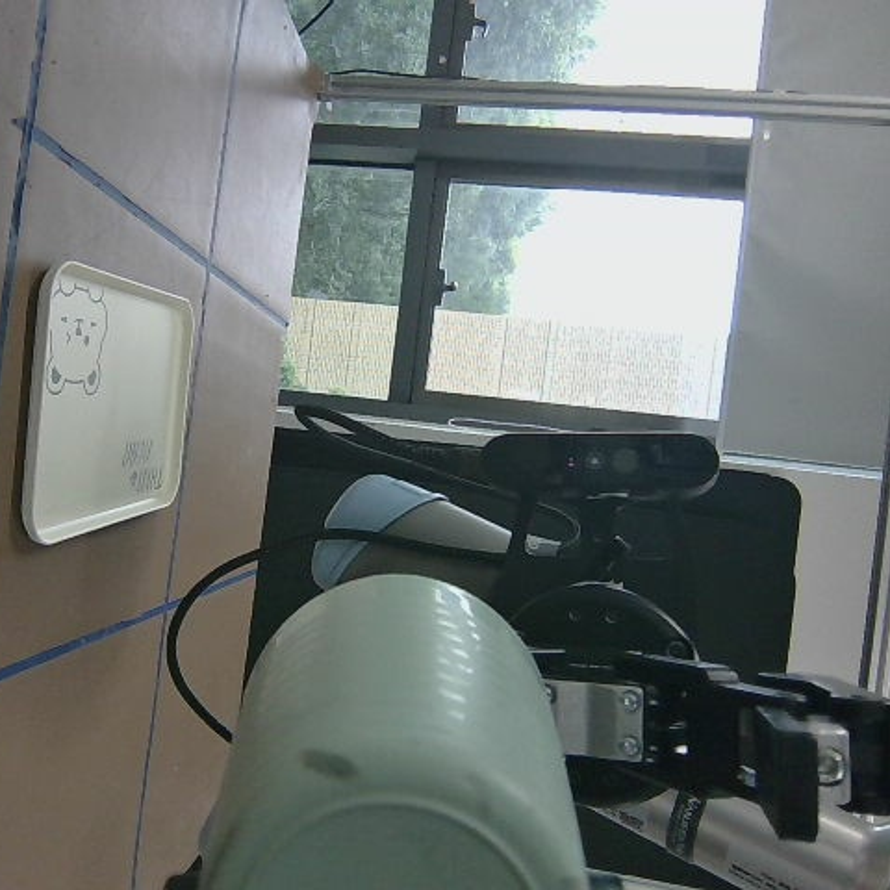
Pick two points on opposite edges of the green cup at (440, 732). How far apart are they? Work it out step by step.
Physical span ≈ 5.5 cm
Opposite edges: (234, 732), (557, 732)
Span in the image = 557 - 234 = 323 px
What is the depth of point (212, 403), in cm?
106.5
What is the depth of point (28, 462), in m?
0.649
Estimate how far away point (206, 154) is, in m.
0.946
